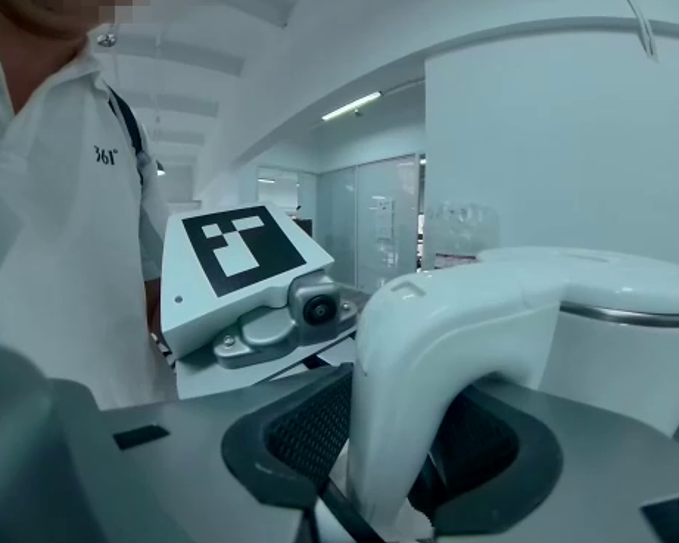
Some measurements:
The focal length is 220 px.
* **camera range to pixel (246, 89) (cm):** 251
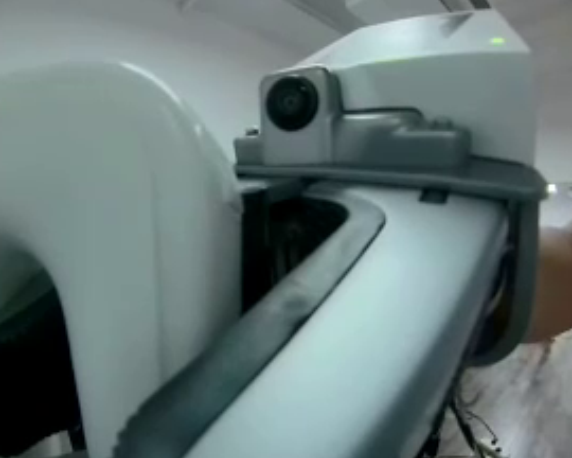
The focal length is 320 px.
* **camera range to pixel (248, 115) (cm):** 258
